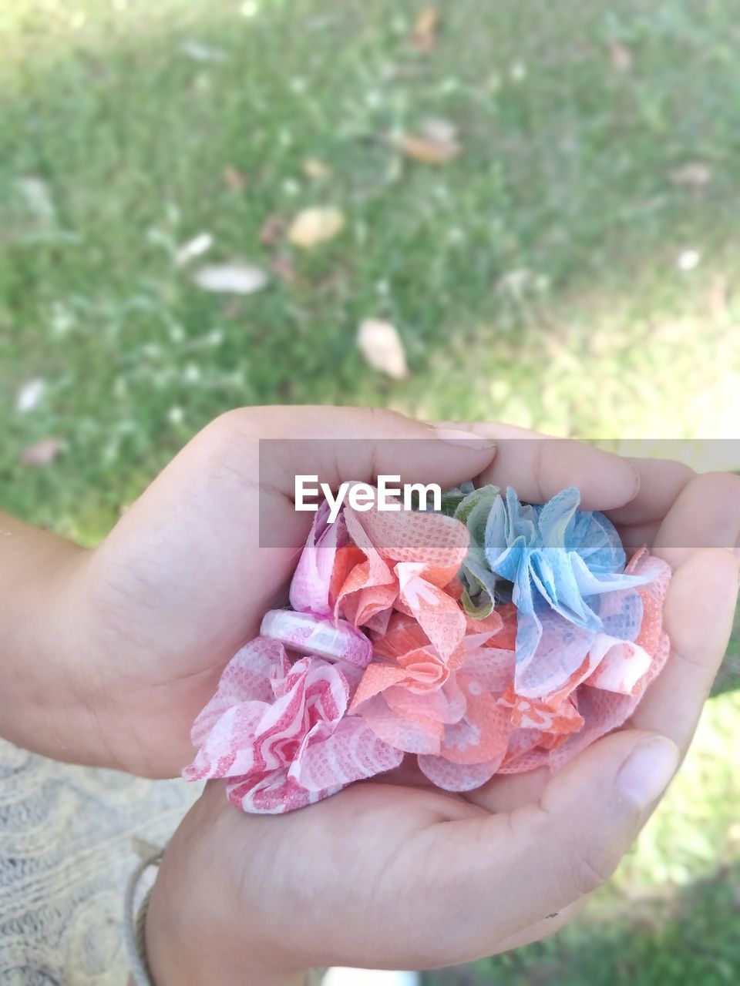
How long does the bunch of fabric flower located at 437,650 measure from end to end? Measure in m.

I'd guess 0.122 m.

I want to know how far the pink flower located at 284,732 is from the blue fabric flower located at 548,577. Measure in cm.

approx 7.3 cm

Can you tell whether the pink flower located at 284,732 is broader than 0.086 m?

no

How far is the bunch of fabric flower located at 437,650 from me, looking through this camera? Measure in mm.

About 339 mm.

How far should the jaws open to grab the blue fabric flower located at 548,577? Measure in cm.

Approximately 4.5 cm.

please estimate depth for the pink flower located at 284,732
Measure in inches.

The depth is 13.3 in.

